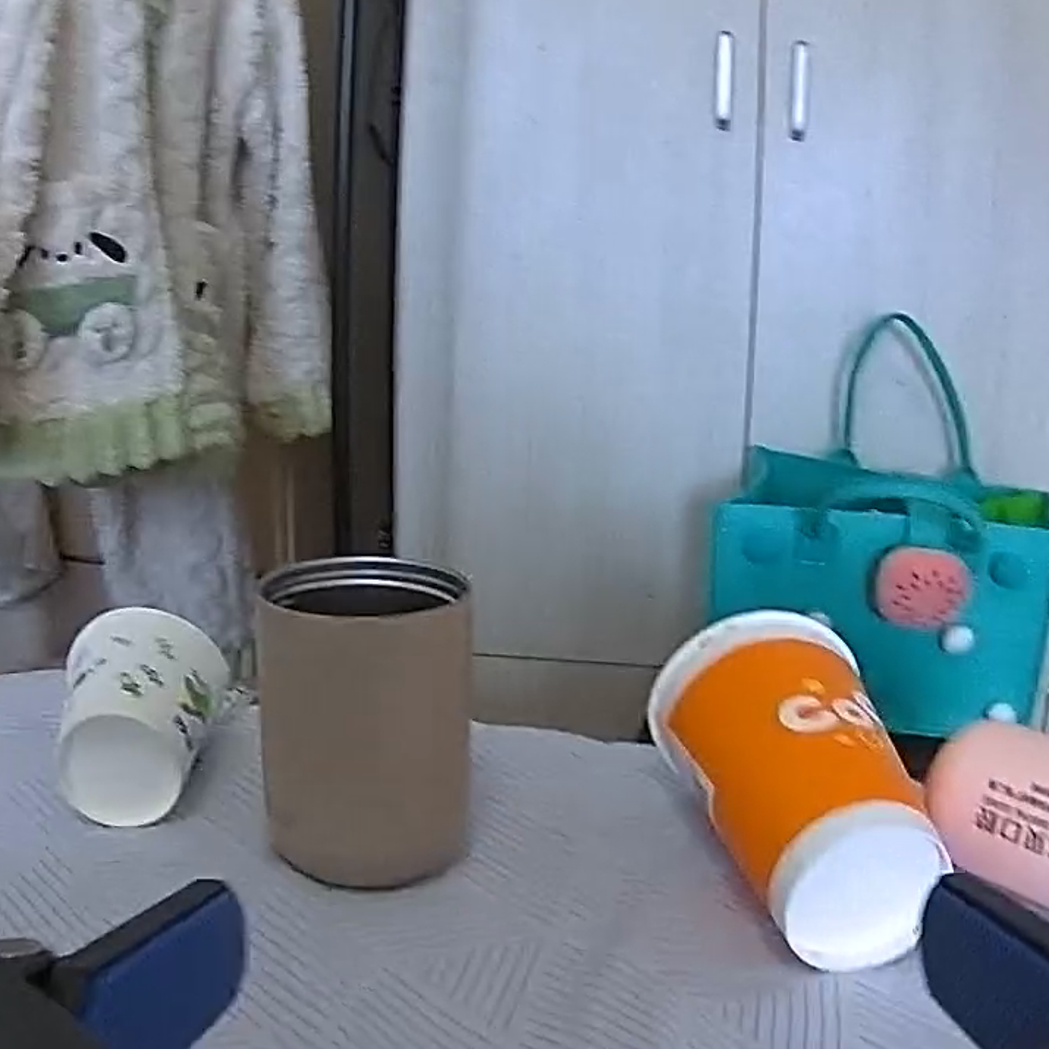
To swap the tan metal tumbler and the orange cup, which way should someone at the camera slide the tan metal tumbler, right or left?
Answer:
right
In photo terms, if a rope tied to the orange cup is pulled rightwards, does the orange cup move away from the centre or toward the centre?
Answer:
away from the centre
If the tan metal tumbler slid sideways at a constant speed, which way, left or right, would get it out of the photo sooner?
Answer:
left
